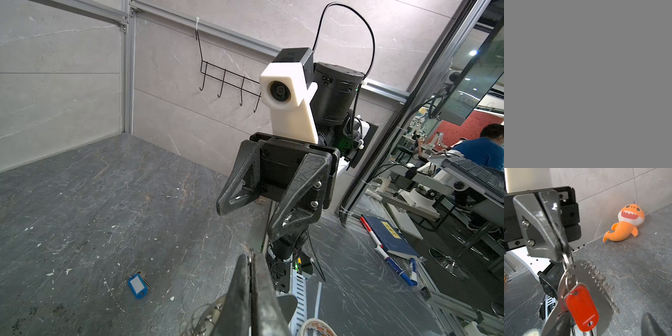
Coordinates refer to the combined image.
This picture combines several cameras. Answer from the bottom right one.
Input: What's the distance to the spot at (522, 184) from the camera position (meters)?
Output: 0.172 metres
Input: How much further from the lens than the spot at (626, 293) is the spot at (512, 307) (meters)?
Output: 0.138 metres
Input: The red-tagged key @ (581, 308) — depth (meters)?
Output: 0.127 metres
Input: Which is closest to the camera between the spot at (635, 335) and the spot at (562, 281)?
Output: the spot at (562, 281)
